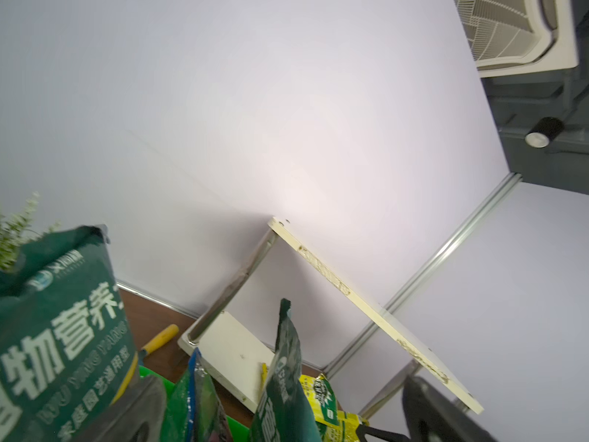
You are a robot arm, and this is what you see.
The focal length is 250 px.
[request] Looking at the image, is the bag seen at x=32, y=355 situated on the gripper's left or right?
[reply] I'm going with left.
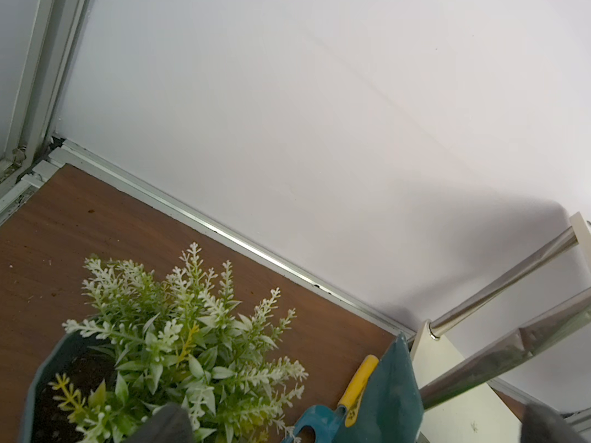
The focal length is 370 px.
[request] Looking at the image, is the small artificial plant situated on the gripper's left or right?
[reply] I'm going with left.
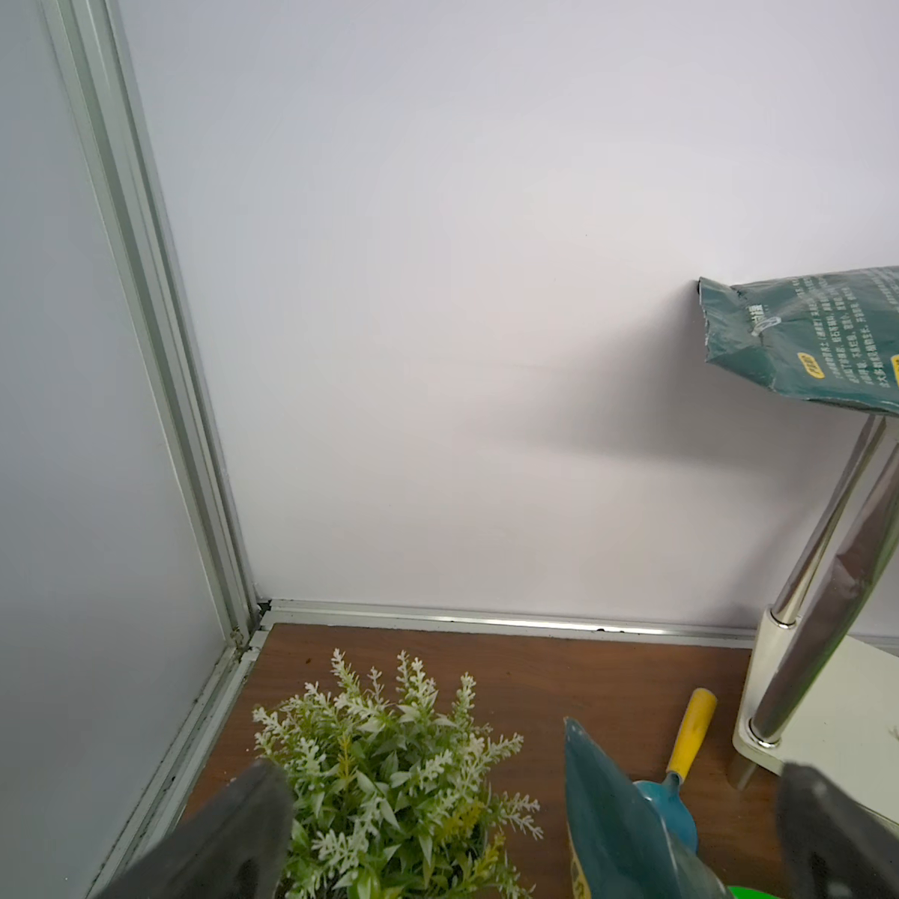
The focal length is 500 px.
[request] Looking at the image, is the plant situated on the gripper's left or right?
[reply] I'm going with left.
